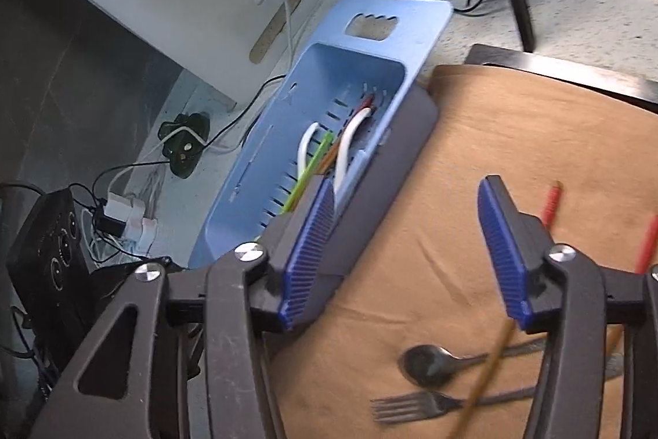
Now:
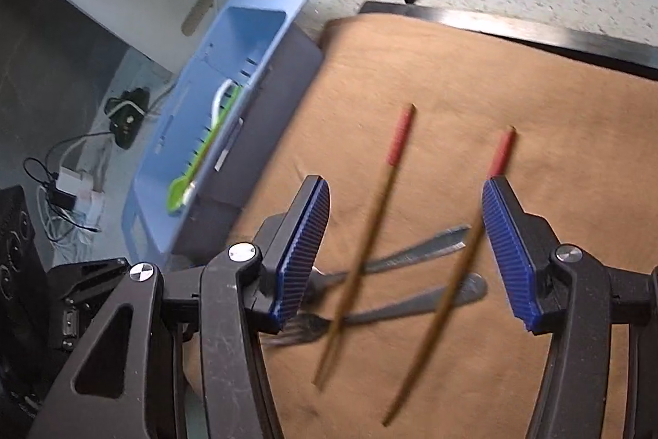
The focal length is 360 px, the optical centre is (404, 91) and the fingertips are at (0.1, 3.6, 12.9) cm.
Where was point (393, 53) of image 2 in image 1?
[531, 120]
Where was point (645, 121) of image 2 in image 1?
out of view
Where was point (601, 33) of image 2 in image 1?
out of view
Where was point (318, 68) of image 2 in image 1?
[435, 126]
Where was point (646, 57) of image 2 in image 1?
out of view
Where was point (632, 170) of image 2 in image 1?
out of view
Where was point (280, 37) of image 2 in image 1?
[402, 94]
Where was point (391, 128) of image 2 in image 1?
[537, 207]
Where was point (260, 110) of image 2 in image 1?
[375, 173]
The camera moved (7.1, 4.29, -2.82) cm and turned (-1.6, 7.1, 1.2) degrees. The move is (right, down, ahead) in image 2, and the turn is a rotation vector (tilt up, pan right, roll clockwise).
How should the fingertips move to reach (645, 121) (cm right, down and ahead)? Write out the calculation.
In image 1: out of view, so can't triangulate
Estimated depth ≈ 18.4 cm
Right of the camera ≈ 14.7 cm
Down from the camera ≈ 1.8 cm
From the fingertips = (right, down, depth) - fingertips = (14.7, 1.8, 18.4) - (0.1, 3.6, 12.9) = (14.6, -1.8, 5.5) cm
If I closed now, would that point be between the fingertips? no
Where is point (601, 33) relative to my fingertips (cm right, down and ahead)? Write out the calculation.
In image 1: out of view, so can't triangulate
Estimated depth ≈ 26.8 cm
Right of the camera ≈ 16.6 cm
Down from the camera ≈ -4.8 cm
From the fingertips = (right, down, depth) - fingertips = (16.6, -4.8, 26.8) - (0.1, 3.6, 12.9) = (16.5, -8.4, 13.9) cm
If I closed now, would that point be between the fingertips? no
